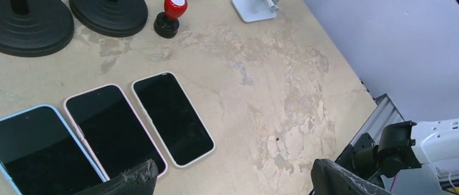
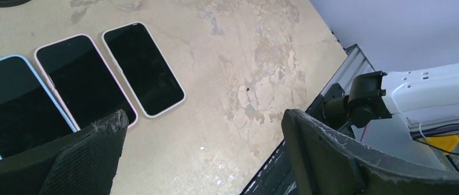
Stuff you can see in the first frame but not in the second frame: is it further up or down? up
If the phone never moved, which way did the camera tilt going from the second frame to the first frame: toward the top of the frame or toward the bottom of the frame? toward the top of the frame
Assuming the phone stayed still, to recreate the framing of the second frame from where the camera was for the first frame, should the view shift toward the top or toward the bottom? toward the bottom
